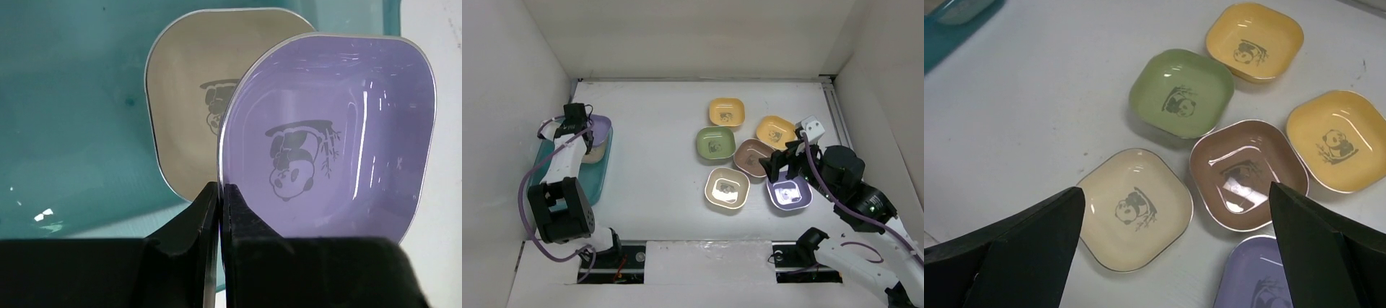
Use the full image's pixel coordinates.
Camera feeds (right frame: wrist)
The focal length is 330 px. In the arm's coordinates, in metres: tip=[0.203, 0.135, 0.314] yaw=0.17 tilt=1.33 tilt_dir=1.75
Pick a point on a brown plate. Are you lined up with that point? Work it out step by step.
Brown plate: at (1247, 174)
Spot straight below the gripper: (1188, 267)
Gap right in the picture: about 0.085 m
Gap up in the picture: about 0.123 m
Picture right, in the arm's axes = (cos(yaw), sin(yaw)) = (cos(0.17), sin(0.17)) = (0.986, 0.169)
Picture up, in the arm's axes = (-sin(yaw), cos(yaw)) = (-0.169, 0.986)
Move = gap right * picture right + gap up * picture up = 0.085 * (0.986, 0.169) + 0.123 * (-0.169, 0.986) = (0.063, 0.136) m
Target = tip + move = (0.203, 0.135) + (0.063, 0.136) = (0.266, 0.271) m
Length of the move = sqrt(0.063^2 + 0.136^2) = 0.150 m
Lined up (within 0.02 m)? 0.150 >= 0.02, so no
